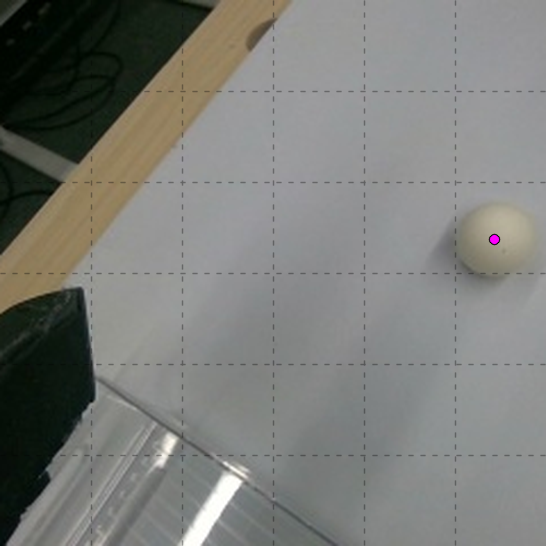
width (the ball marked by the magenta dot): 1.6 in
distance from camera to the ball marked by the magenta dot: 9.7 in
